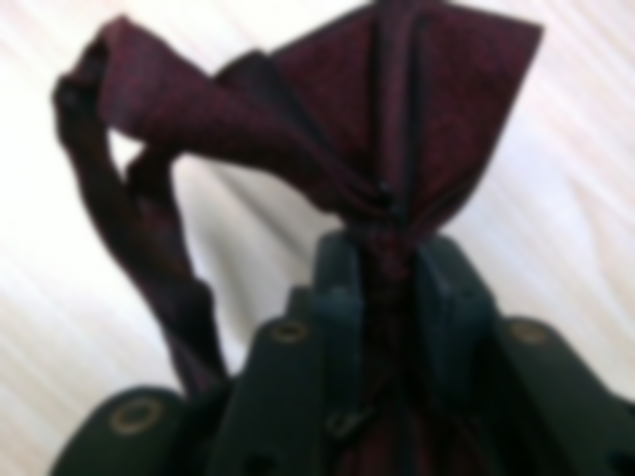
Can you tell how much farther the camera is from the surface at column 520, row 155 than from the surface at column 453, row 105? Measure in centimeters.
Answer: 7.4 cm
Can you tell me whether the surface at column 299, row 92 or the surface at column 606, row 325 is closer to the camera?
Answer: the surface at column 299, row 92
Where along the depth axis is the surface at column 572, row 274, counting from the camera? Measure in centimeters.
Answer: 16.0 cm
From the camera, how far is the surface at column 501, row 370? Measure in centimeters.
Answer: 6.6 cm
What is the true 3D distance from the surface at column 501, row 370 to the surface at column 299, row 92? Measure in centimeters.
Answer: 6.5 cm
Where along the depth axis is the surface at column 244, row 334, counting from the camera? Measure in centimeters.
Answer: 15.9 cm
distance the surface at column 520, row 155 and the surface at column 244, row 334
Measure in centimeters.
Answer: 12.3 cm
